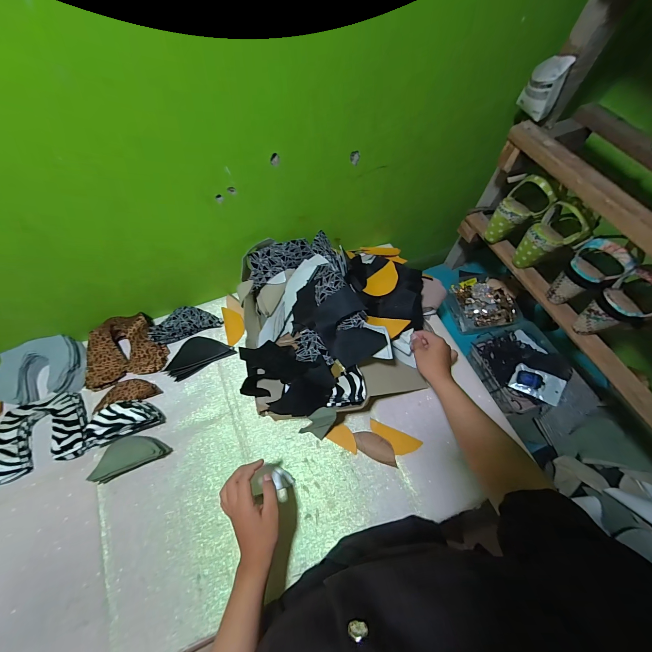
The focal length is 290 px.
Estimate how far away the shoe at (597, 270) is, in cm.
51.7
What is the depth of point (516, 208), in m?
0.554
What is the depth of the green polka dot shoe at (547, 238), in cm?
56.0
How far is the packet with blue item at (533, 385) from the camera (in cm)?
67.4
